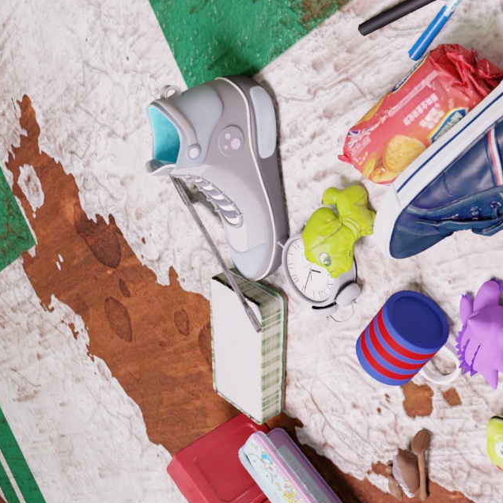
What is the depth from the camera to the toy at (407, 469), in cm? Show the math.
Opposite edges: (423, 428), (420, 500)
Physical size across the view ≈ 8.6 cm
Size in the image = √((423 - 420)² + (500 - 428)²) = 72 px
Focal length ≈ 730 px
Distance = focal length · physical size / size in the image = 730 · 8.6 / 72 = 87.2 cm
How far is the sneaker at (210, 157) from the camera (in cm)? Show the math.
Opposite edges: (231, 76), (253, 280)
Physical size across the view ≈ 23.9 cm
Size in the image = √((253 - 231)² + (280 - 76)²) = 205 px
Distance = focal length · physical size / size in the image = 730 · 23.9 / 205 = 85.1 cm
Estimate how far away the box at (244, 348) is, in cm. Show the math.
Opposite edges: (255, 280), (255, 422)
Physical size across the view ≈ 19.7 cm
Size in the image = 422 - 280 = 142 px
Distance = focal length · physical size / size in the image = 730 · 19.7 / 142 = 101.3 cm
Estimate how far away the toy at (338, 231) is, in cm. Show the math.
Opposite edges: (363, 185), (316, 264)
Physical size across the view ≈ 10.1 cm
Size in the image = √((363 - 316)² + (264 - 185)²) = 92 px
Distance = focal length · physical size / size in the image = 730 · 10.1 / 92 = 80.1 cm
